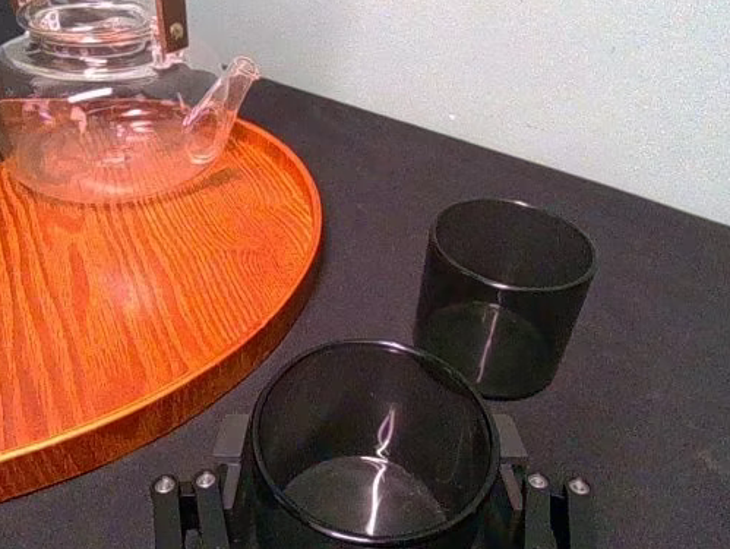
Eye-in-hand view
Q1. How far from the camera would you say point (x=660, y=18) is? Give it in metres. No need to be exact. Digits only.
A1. 0.35

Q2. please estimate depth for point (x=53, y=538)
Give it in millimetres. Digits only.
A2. 181

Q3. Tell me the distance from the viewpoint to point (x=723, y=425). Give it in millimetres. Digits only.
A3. 239

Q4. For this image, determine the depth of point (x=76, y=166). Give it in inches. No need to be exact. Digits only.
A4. 12

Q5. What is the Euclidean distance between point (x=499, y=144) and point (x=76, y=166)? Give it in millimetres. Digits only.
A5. 302

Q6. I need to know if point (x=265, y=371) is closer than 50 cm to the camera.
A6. Yes.

